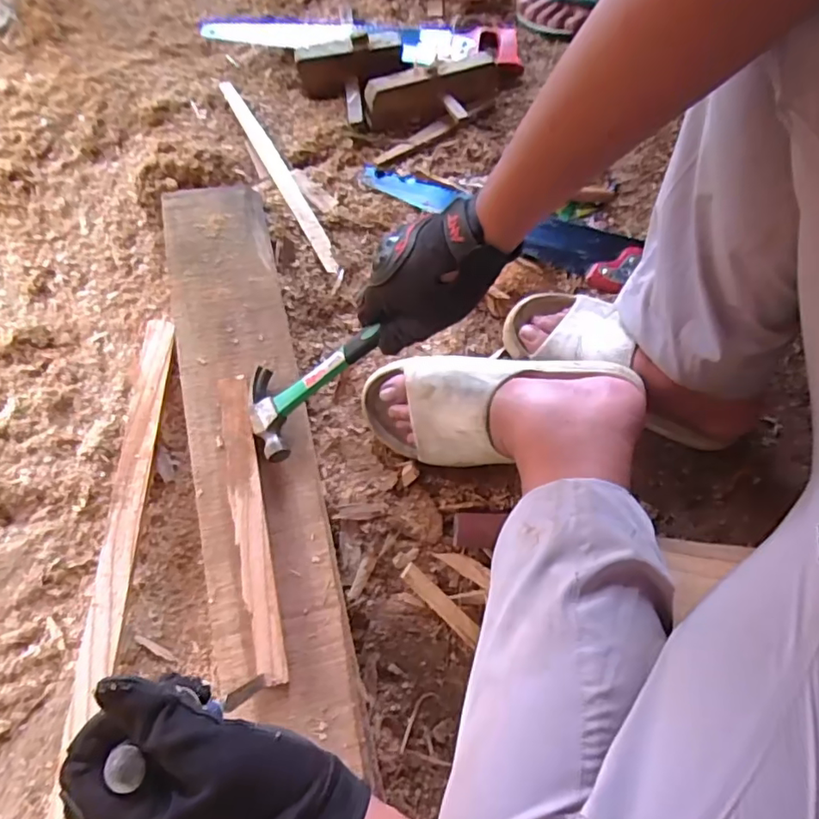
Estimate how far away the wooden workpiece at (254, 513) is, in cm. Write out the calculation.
Edge pixels: (228, 379), (272, 686)
Physical span ≈ 30.0 cm
Apparent span = √((272 - 228)² + (686 - 379)²) = 310 px
Focal length ≈ 560 px
Depth = focal length × physical span / apparent span = 560 × 30.0 / 310 = 54.2 cm
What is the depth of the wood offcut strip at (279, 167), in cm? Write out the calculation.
Edge pixels: (225, 81), (340, 276)
Physical span ≈ 30.2 cm
Apparent span = √((340 - 225)² + (276 - 81)²) = 226 px
Depth = focal length × physical span / apparent span = 560 × 30.2 / 226 = 74.8 cm
